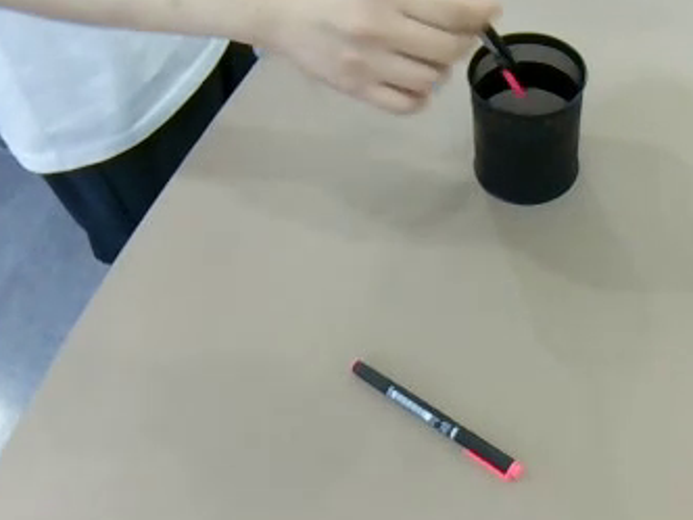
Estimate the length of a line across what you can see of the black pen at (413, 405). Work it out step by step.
Physical size ≈ 13.4 cm
Opposite edges: (353, 365), (518, 475)
Size in pixels = √((518 − 353)² + (475 − 365)²) = 198 px
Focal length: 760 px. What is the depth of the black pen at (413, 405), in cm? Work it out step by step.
Depth = focal length × physical size ÷ size in pixels = 760 × 13.4 ÷ 198 = 51.4 cm
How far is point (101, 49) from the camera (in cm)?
66.3
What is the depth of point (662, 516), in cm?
45.2
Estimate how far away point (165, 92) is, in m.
0.758
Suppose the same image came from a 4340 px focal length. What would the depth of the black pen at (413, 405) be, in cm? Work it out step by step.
Depth = focal length × physical size ÷ size in pixels = 4340 × 13.4 ÷ 198 = 293.7 cm
